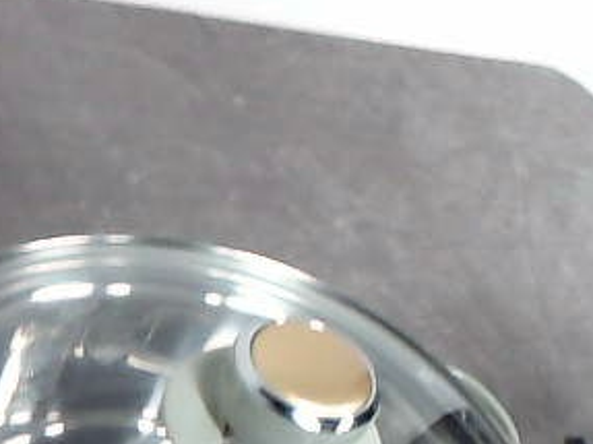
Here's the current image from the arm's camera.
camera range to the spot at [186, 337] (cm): 37.6
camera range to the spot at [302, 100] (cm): 82.4
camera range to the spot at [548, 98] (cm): 108.5
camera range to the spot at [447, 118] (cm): 92.3
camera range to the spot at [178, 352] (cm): 37.4
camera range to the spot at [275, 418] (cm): 25.6
